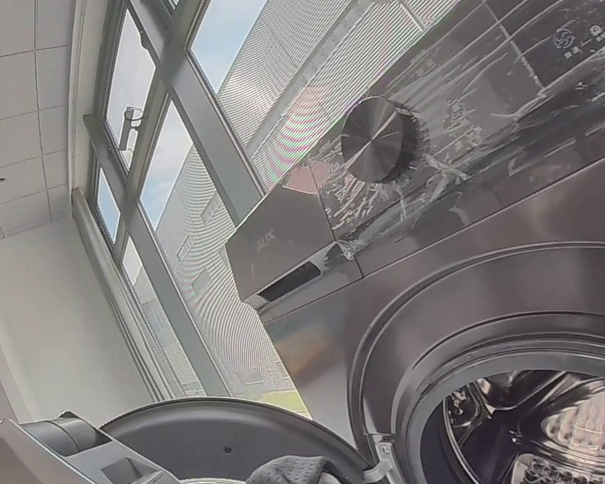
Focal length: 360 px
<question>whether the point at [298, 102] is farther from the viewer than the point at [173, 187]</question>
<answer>no</answer>
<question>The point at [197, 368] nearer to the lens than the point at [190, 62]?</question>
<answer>no</answer>
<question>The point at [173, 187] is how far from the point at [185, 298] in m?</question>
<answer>0.88 m</answer>
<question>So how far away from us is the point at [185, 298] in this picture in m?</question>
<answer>2.61 m</answer>
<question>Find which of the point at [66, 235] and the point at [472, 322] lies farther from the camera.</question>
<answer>the point at [66, 235]</answer>
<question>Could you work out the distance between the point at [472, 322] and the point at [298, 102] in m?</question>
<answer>1.14 m</answer>
